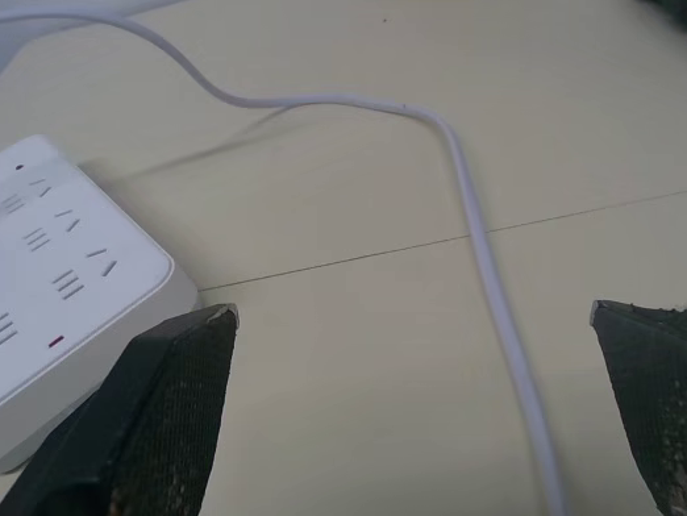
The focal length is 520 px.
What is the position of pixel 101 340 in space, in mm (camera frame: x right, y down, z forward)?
(-81, 28, 177)

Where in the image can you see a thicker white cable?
(491,298)

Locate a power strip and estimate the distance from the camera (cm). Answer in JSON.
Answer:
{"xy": [45, 283], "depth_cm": 20.4}

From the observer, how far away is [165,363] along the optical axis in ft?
0.232

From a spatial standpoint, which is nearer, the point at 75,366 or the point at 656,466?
the point at 656,466

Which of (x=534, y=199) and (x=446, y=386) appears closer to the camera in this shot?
(x=446, y=386)

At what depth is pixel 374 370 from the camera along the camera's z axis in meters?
0.172

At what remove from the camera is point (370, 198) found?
240mm

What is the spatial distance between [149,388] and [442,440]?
4.11 inches

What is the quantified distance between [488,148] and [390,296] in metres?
0.097

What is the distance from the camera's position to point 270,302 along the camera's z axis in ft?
0.685

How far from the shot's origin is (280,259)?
8.87 inches

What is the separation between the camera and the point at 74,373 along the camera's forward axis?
6.91 inches

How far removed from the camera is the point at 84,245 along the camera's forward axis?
0.216 m

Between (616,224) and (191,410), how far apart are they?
0.173 metres

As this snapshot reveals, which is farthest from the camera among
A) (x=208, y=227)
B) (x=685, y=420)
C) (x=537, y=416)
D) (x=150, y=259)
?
(x=208, y=227)

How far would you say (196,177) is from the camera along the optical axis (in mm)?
291

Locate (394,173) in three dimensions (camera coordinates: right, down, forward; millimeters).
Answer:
(24, -40, 247)

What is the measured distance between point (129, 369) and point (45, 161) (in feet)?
0.853
